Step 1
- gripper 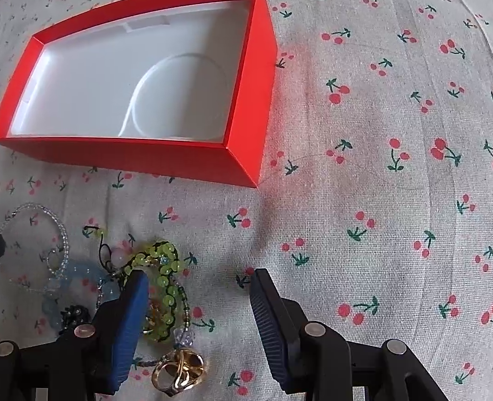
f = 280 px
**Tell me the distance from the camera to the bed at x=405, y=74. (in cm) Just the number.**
13.1

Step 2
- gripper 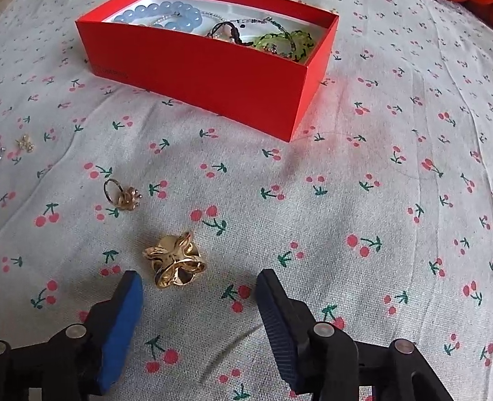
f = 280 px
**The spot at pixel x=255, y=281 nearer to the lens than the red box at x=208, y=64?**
Yes

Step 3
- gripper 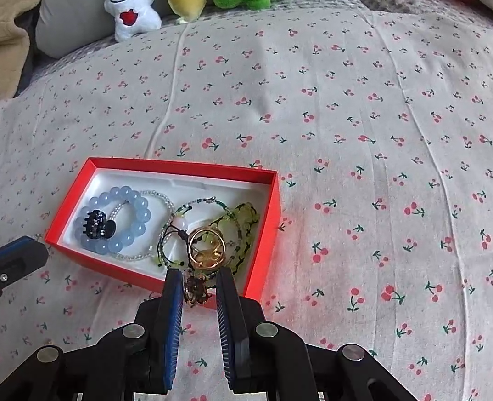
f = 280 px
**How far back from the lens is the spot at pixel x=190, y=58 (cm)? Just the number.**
36.0

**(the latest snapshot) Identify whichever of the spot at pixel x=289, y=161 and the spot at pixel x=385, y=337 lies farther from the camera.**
spot at pixel x=289, y=161

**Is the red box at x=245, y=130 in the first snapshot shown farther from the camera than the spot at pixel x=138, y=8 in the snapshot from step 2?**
No

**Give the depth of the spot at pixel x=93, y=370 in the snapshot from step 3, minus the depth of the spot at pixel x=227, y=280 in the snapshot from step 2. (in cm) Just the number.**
-7.0

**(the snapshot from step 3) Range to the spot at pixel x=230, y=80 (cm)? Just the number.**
33.2

